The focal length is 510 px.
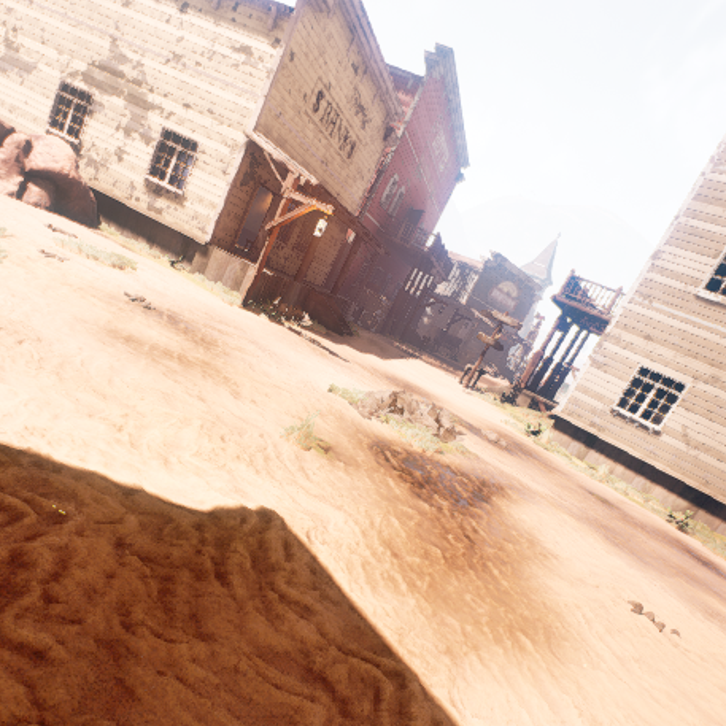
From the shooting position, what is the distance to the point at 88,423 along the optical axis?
3.53 meters

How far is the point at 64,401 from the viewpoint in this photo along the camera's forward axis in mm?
3665

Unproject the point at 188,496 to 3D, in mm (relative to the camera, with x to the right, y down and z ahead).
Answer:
(-1186, 907, 3283)

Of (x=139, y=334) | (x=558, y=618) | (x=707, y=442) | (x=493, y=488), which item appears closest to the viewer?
(x=558, y=618)

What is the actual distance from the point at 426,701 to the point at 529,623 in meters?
1.74

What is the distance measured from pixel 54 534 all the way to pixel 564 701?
3149mm

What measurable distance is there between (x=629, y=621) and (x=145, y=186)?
15.6 meters

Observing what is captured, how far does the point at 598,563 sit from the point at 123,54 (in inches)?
687

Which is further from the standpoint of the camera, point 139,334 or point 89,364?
point 139,334

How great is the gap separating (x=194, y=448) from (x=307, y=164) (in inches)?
618

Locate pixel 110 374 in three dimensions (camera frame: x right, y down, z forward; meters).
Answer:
(-2.39, 0.12, 4.63)

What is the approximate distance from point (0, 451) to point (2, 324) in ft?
7.61

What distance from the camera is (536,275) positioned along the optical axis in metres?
72.9

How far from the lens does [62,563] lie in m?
2.21

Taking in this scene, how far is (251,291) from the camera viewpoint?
13012 mm

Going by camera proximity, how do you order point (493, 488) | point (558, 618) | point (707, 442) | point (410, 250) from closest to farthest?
point (558, 618), point (493, 488), point (707, 442), point (410, 250)

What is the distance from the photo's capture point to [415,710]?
2.35 m

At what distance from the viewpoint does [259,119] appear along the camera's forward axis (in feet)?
46.8

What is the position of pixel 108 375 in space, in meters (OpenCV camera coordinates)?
(-2.37, 0.13, 4.57)

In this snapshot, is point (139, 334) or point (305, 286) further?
point (305, 286)

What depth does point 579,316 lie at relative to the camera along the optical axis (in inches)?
896

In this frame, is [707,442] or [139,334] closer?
[139,334]

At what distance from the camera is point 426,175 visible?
3188 centimetres
